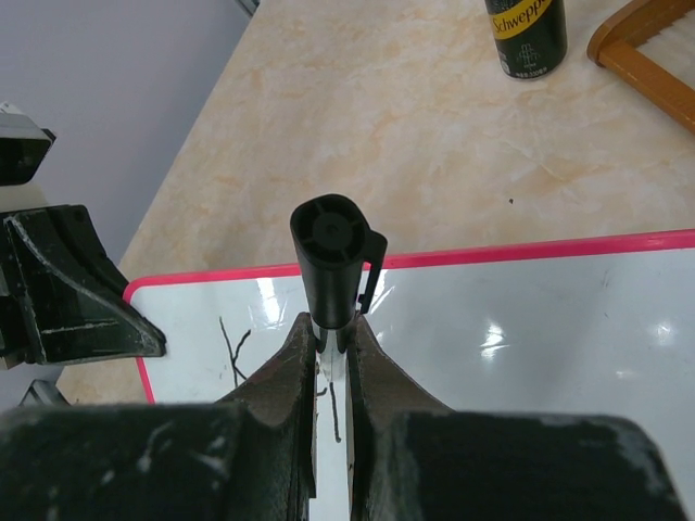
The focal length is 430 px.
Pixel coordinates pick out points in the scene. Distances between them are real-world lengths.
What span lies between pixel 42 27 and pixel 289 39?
326 mm

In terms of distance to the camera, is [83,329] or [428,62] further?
[428,62]

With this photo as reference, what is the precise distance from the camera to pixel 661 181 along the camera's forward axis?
30.9 centimetres

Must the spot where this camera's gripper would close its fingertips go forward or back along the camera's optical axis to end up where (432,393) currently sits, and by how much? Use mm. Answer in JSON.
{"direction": "forward", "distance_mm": 42}

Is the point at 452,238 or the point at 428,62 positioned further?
the point at 428,62

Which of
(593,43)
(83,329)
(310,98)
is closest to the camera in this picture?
(83,329)

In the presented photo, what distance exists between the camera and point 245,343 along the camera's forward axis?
239 millimetres

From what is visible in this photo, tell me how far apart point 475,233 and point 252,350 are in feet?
0.738

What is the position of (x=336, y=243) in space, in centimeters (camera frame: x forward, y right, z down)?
(6.7, -0.2, -0.3)

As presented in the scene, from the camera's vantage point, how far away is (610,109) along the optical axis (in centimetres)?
34.7

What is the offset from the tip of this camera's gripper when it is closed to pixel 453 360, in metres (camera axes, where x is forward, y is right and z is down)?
(0.039, 0.051, 0.023)

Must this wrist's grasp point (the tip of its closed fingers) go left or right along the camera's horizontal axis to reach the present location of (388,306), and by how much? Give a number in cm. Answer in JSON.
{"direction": "right", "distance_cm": 2.3}

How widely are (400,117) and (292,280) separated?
306 millimetres

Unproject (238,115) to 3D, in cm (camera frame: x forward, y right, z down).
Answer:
(63.2, -16.2, -22.2)

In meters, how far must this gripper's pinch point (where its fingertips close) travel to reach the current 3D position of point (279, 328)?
0.085

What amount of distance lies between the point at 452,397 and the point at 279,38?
633 millimetres

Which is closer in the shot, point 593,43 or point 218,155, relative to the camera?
point 593,43

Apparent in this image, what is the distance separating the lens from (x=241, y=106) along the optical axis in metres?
0.637

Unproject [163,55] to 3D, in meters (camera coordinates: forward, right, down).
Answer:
(0.680, -0.296, -0.336)

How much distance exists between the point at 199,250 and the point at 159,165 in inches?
9.65

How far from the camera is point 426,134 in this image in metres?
0.437

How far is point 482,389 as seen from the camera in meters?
0.183

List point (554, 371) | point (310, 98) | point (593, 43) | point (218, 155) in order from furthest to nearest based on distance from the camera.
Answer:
point (218, 155)
point (310, 98)
point (593, 43)
point (554, 371)

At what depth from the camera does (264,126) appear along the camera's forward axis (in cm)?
58.8

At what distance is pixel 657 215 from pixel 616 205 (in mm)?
27

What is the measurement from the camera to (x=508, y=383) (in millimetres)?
179

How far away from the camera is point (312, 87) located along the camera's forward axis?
0.564m
